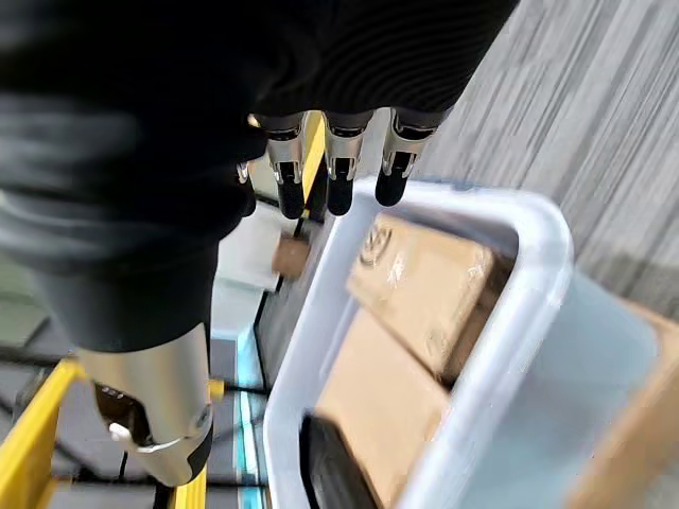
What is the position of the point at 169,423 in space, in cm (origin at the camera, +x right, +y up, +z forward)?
(-3.4, -3.4, 7.4)

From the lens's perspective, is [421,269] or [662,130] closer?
[421,269]

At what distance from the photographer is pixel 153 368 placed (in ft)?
0.214

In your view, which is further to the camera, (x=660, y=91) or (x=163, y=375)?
(x=660, y=91)

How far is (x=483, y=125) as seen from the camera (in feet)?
2.655

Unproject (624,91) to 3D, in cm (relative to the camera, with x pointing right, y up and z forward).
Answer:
(49.2, 29.3, 54.2)

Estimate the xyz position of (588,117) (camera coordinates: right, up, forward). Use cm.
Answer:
(46.6, 27.0, 58.9)

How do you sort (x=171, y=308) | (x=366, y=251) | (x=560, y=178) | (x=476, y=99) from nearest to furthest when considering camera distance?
(x=171, y=308), (x=366, y=251), (x=560, y=178), (x=476, y=99)

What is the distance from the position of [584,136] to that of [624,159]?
0.302 ft

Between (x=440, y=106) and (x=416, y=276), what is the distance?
226 mm

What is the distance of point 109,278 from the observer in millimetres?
53

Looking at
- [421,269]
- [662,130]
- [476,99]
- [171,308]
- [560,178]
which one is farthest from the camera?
[476,99]

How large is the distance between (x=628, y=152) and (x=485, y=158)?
0.961 ft

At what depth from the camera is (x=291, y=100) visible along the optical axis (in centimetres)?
7.9

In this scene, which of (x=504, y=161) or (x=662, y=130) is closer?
(x=662, y=130)

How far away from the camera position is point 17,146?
0.043 meters

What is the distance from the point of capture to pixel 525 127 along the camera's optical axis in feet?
2.308

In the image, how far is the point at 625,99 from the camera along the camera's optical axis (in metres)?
0.538

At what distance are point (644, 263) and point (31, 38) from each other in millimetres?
645

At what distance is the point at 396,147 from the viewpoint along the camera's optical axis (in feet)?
0.452

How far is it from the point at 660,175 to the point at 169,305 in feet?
2.205

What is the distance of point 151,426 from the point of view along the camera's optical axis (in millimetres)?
74
